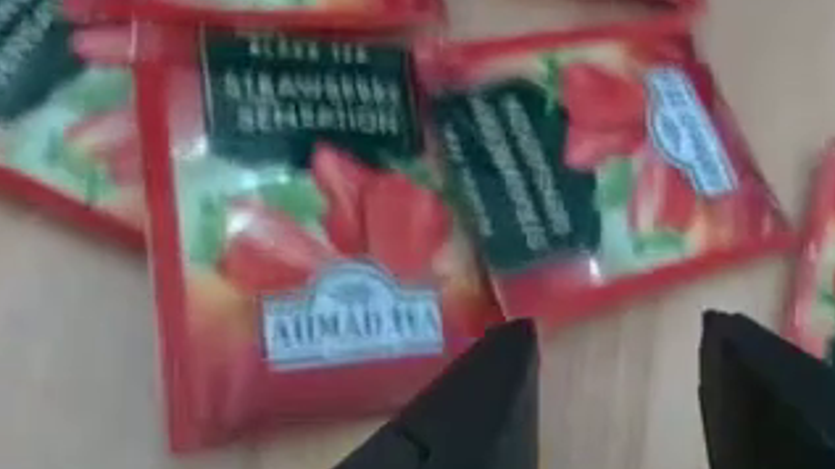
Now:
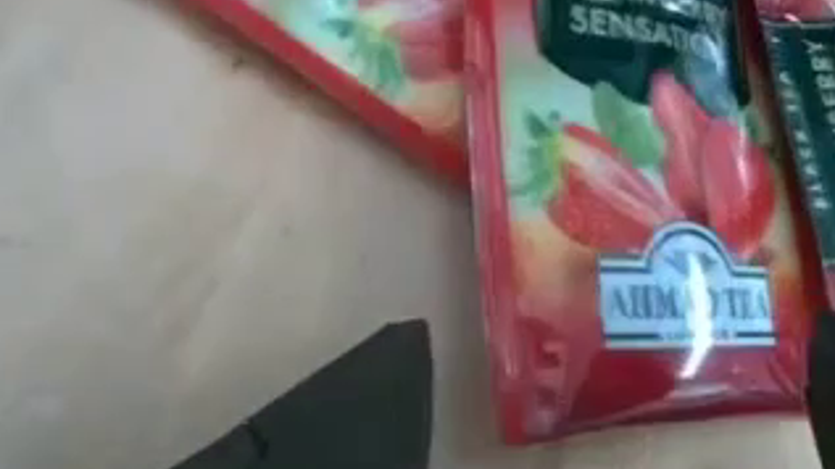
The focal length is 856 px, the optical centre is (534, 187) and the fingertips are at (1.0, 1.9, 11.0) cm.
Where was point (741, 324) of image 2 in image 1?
[407, 337]
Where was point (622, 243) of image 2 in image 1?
[286, 287]
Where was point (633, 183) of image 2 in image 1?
[296, 238]
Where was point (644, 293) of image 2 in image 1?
[307, 324]
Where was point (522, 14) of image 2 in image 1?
[197, 122]
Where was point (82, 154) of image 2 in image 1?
out of view
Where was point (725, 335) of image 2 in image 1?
[390, 348]
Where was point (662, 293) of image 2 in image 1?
[326, 321]
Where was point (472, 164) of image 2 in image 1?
[150, 244]
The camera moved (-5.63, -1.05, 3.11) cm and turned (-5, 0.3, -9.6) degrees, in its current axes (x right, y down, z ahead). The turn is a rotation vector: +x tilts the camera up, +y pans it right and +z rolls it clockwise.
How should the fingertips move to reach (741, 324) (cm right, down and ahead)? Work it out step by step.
Match in image 1: (407, 337)
Lens distortion: small
Corrected for the turn = (407, 337) rotated by (5, -0.3, 9.6) degrees = (387, 238)
Shift in x = 387 - 741 = -354 px
Pixels from centre = 387 - 534 = -147 px
Depth = (focal length × move right - pixels from centre × move ahead) / shift = (856 × (-5.63) - (-147) × 3.11) / (-354) = (-4819.28 - (-457.17)) / (-354) = -4362.11 / (-354) = 12.3 cm
Right of the camera = (x - centre x) × depth / focal length = (741 - 534) × 12.3 / 856 = 3.0 cm
Down from the camera = (y - centre y) × depth / focal length = (324 - 187) × 12.3 / 856 = 2.0 cm
From the fingertips = (right, down, depth) - fingertips = (3.0, 2.0, 12.3) - (1.0, 1.9, 11.0) = (2.0, 0.1, 1.3) cm
Is that point where the fingertips would close? maybe
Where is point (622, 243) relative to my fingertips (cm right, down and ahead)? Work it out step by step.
Match in image 1: (286, 287)
Lens distortion: small
Corrected for the turn = (286, 287) rotated by (5, -0.3, 9.6) degrees = (275, 169)
Shift in x = 275 - 622 = -347 px
Pixels from centre = 275 - 534 = -259 px
Depth = (focal length × move right - pixels from centre × move ahead) / shift = (856 × (-5.63) - (-259) × 3.11) / (-347) = (-4819.28 - (-805.49)) / (-347) = -4013.79 / (-347) = 11.6 cm
Right of the camera = (x - centre x) × depth / focal length = (622 - 534) × 11.6 / 856 = 1.2 cm
Down from the camera = (y - centre y) × depth / focal length = (243 - 187) × 11.6 / 856 = 0.8 cm
From the fingertips = (right, down, depth) - fingertips = (1.2, 0.8, 11.6) - (1.0, 1.9, 11.0) = (0.2, -1.1, 0.6) cm
Is that point where the fingertips would close? maybe
